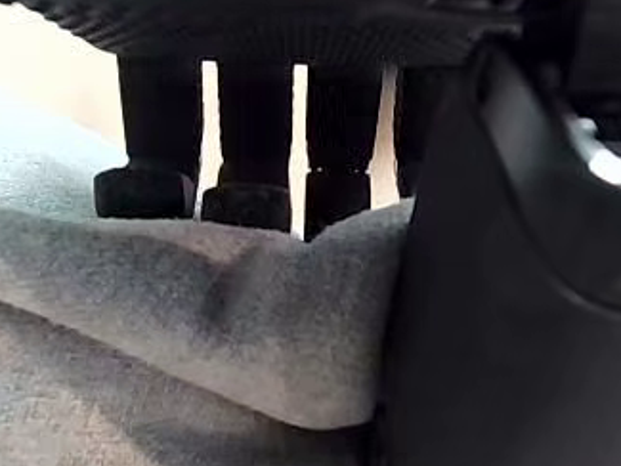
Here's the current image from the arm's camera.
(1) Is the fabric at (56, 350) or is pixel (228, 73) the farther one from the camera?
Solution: Pixel (228, 73) is the more distant one.
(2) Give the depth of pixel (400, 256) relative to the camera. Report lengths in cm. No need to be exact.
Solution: It's roughly 7 cm from the lens.
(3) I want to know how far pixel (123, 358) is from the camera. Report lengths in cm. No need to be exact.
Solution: It's roughly 8 cm from the lens.
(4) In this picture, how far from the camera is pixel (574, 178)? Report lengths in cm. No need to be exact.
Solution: I'd estimate 4 cm.
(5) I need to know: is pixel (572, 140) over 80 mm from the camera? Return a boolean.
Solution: False
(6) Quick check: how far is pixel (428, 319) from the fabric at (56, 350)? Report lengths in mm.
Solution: The distance is about 50 mm.
